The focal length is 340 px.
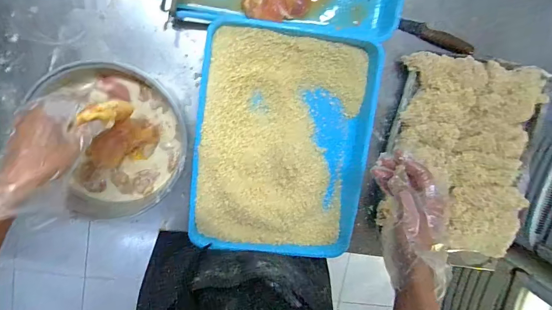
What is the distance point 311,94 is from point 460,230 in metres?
0.384

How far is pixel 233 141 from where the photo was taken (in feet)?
1.976

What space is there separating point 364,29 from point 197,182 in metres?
0.405

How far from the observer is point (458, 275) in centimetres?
166.7

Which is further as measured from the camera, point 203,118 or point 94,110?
point 203,118

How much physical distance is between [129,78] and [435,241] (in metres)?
0.485

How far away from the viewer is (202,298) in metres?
0.499

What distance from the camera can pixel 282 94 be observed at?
608 millimetres

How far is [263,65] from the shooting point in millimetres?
585

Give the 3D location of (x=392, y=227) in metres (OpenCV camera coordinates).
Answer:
(0.152, 0.094, 0.453)

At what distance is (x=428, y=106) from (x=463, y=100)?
7.3cm

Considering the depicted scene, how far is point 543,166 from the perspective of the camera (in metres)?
1.484

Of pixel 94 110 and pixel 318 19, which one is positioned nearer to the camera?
pixel 94 110

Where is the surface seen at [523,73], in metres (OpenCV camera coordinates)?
(0.462, -0.154, 0.640)

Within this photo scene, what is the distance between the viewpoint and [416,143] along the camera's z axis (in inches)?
25.42

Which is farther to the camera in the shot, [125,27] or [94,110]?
[125,27]

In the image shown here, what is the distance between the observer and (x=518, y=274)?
61.78 inches

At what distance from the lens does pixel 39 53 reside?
1.813 feet

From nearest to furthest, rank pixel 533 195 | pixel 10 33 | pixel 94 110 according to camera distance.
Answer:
pixel 94 110, pixel 10 33, pixel 533 195

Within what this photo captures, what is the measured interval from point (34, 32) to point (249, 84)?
14.85 inches

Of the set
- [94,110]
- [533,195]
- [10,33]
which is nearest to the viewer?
[94,110]

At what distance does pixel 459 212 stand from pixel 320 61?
0.394 metres

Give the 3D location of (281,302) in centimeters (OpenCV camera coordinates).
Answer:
(0.7, 22.0, 51.3)
